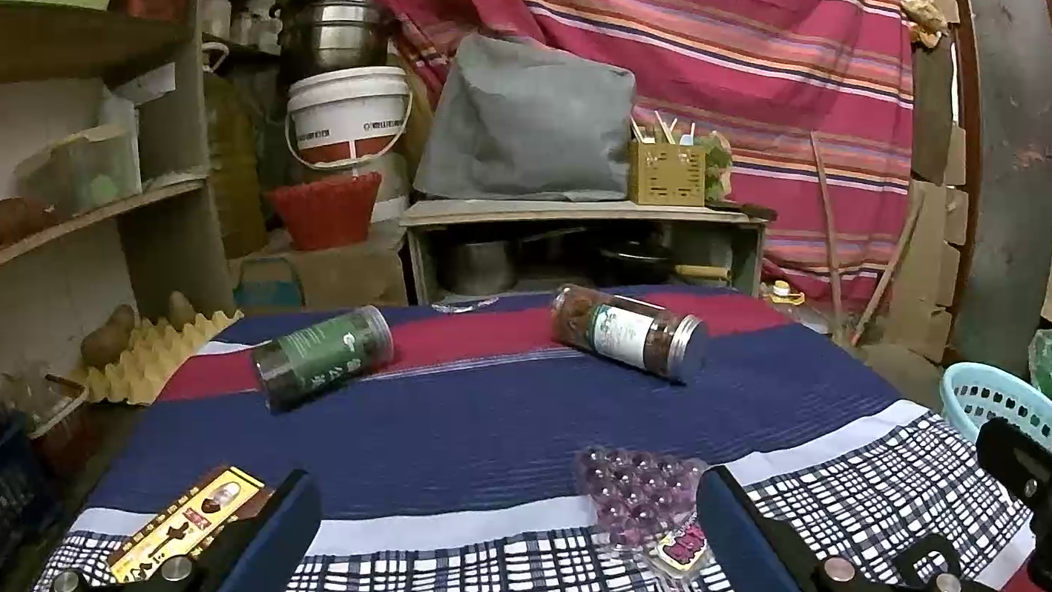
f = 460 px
Q: If a zoomed-in crop is centered on the yellow packet seen at (188, 530) and I want it on the purple blister pack instead, which way do I slide the crop, left or right?
A. left
B. right
A: B. right
Q: Measuring each object's horizontal distance from the right edge of the image, which is closer, the purple blister pack or the green-label jar seen at (323, 356)?
A. the purple blister pack
B. the green-label jar
A: A. the purple blister pack
Q: If a sensor reports each object's distance from the lens in meters, which reading would be higher, the purple blister pack or the green-label jar seen at (323, 356)?
A. the purple blister pack
B. the green-label jar
A: B. the green-label jar
Q: From the viewpoint of someone facing the lens, which side is the brown jar seen at (627, 334) on when compared to the yellow packet seen at (188, 530), right or left?
A. right
B. left
A: B. left
Q: Put a dot at the midpoint of the brown jar seen at (627, 334) and the green-label jar seen at (323, 356): is the brown jar seen at (627, 334) to the dot's left or right?
A. right
B. left
A: A. right
Q: If a ripple spread out evenly in all directions from the camera, which object would it pass first, the brown jar seen at (627, 334) or the purple blister pack?
A. the purple blister pack
B. the brown jar
A: A. the purple blister pack
